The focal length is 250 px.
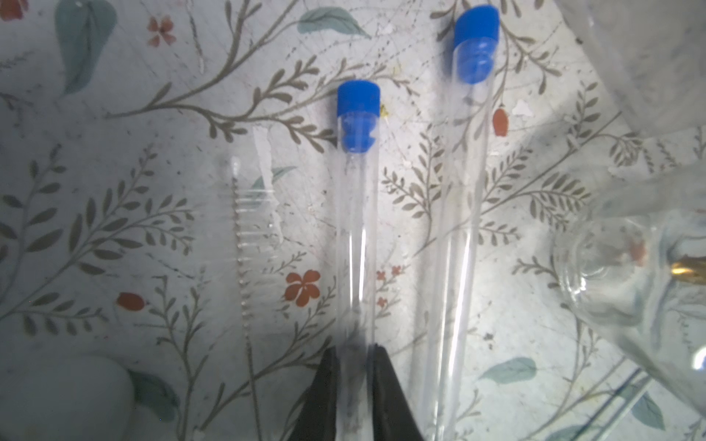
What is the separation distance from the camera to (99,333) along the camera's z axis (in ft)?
0.296

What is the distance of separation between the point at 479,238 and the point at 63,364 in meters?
0.156

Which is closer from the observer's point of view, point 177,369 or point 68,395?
point 68,395

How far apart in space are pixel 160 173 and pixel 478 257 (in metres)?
0.127

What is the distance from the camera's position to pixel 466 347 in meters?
0.104

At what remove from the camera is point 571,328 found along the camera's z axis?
108mm

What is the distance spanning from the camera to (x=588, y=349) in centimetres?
10.9

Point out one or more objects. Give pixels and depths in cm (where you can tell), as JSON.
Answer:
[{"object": "clear blue-capped test tube", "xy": [357, 229]}, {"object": "floral table", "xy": [114, 229], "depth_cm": 9.0}]

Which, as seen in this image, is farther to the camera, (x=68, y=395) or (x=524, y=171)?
(x=524, y=171)

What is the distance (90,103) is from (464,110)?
0.457 feet

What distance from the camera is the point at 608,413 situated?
11.1 centimetres

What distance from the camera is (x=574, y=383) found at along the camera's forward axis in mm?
109

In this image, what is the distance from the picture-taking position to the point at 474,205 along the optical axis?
0.333 feet

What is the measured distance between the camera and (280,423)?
97 millimetres

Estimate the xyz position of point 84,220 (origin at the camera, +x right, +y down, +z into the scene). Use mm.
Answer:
(-97, 0, 89)

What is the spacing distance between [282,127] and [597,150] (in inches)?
5.26

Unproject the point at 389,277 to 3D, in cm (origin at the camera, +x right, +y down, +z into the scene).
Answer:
(1.4, 2.1, 10.0)
